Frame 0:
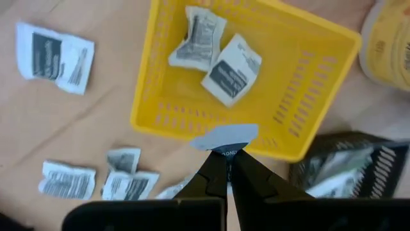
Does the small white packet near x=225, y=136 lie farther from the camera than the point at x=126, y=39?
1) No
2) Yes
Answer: 1) No
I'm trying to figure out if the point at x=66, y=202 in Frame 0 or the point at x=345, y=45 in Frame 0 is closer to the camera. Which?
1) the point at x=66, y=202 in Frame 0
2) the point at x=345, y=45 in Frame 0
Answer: 2) the point at x=345, y=45 in Frame 0
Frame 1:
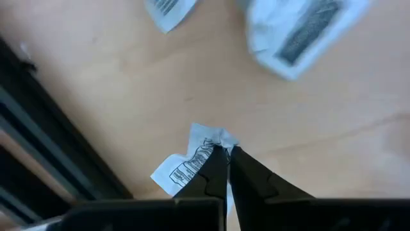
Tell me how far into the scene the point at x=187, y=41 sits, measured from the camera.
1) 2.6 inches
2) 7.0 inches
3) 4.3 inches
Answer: 3) 4.3 inches
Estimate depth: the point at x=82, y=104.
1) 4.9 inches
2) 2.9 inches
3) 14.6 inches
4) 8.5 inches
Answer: 1) 4.9 inches
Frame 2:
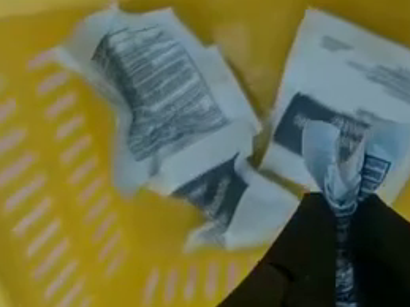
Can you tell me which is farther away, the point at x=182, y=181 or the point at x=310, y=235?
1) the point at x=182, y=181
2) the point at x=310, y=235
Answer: 1) the point at x=182, y=181
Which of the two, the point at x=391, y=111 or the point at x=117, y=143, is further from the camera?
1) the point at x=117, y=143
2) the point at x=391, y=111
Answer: 1) the point at x=117, y=143
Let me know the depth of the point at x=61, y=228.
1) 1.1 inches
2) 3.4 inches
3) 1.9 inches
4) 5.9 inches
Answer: 4) 5.9 inches
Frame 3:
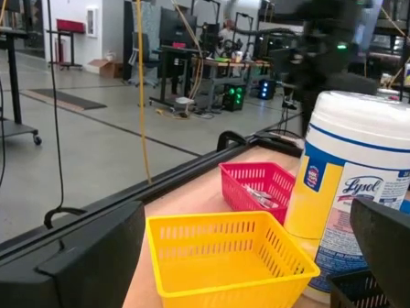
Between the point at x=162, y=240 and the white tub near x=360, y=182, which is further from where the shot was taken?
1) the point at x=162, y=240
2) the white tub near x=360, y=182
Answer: 1) the point at x=162, y=240
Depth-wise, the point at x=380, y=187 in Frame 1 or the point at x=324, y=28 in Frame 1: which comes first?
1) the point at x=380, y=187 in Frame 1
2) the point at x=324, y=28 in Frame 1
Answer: 2) the point at x=324, y=28 in Frame 1
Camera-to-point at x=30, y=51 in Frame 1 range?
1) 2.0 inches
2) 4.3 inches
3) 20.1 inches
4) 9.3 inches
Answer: 2) 4.3 inches
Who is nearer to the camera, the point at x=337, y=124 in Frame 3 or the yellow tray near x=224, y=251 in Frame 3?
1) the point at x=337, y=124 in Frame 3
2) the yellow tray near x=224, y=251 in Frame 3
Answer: 1) the point at x=337, y=124 in Frame 3
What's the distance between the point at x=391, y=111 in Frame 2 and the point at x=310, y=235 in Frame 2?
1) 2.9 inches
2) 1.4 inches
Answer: 1) 2.9 inches
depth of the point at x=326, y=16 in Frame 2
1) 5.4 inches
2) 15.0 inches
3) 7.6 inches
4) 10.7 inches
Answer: 1) 5.4 inches
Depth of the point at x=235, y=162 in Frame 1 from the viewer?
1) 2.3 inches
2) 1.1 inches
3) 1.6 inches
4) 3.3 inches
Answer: 4) 3.3 inches
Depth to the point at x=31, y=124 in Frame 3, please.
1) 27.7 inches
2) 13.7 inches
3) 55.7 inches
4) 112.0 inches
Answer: 4) 112.0 inches
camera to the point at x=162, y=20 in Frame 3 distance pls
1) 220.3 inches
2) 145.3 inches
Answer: 2) 145.3 inches
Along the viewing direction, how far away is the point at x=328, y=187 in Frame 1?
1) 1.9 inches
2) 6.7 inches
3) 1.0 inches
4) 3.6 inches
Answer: 2) 6.7 inches
